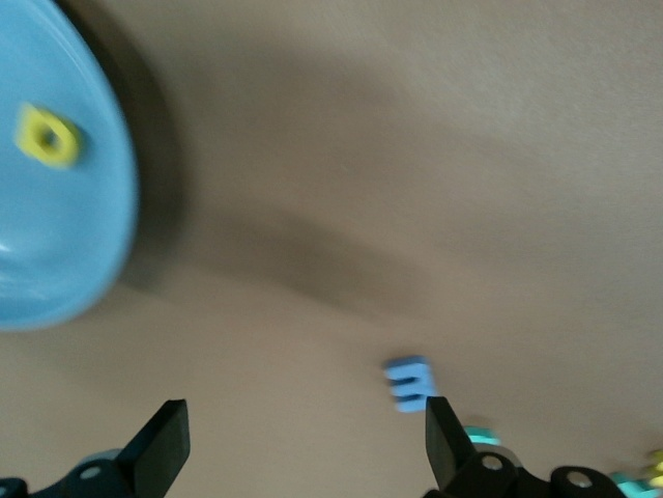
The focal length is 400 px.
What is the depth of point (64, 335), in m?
0.260
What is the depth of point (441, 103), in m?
0.186
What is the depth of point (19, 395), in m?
0.286
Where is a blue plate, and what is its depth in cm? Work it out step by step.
Location: (62, 249)
Endpoints: (69, 22), (69, 317)
Size in the image = 317 - 22 = 295 px
Actual size ~ 15.0 cm
Depth = focal length * actual size / size in the image = 400 * 15.0 / 295 = 20.3 cm
